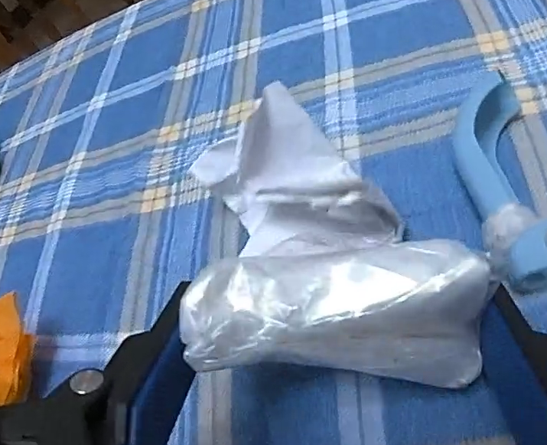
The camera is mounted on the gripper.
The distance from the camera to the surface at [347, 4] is 22 cm.
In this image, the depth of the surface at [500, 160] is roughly 14 cm.
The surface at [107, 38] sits 32 cm from the camera.
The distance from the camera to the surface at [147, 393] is 8 cm.
